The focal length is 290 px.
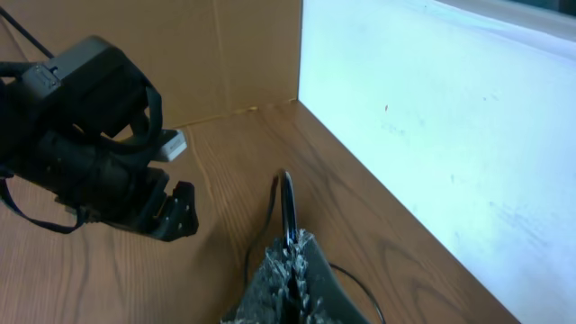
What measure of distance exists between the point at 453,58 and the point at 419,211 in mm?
290

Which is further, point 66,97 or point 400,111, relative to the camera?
point 400,111

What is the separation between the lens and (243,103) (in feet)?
2.759

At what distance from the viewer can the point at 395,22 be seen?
1.596 feet

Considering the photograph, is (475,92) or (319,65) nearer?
(475,92)

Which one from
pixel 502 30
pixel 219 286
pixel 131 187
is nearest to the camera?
pixel 131 187

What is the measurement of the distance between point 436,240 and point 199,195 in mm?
477

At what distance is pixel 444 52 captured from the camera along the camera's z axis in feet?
1.389

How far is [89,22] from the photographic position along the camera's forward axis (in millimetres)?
594

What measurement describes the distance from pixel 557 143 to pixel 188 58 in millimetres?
708

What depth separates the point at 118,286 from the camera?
0.473m

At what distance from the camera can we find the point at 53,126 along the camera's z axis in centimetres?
22.1

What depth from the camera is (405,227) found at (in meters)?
0.566

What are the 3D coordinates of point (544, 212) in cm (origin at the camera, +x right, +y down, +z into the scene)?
(32.6, 6.6, 36.3)

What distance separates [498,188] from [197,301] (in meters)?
0.477

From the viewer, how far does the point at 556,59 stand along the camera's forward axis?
31.3 cm

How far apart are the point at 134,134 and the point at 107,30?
460 millimetres

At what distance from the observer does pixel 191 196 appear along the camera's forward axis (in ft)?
1.091

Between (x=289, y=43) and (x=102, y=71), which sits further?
(x=289, y=43)

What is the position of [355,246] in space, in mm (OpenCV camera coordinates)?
(129, 156, 533)

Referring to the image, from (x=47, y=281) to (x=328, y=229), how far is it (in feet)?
1.605

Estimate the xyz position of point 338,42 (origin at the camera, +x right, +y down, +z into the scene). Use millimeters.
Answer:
(117, -259, 639)

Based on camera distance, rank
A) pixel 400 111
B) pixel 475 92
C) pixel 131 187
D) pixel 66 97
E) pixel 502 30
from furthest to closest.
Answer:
1. pixel 400 111
2. pixel 475 92
3. pixel 502 30
4. pixel 131 187
5. pixel 66 97
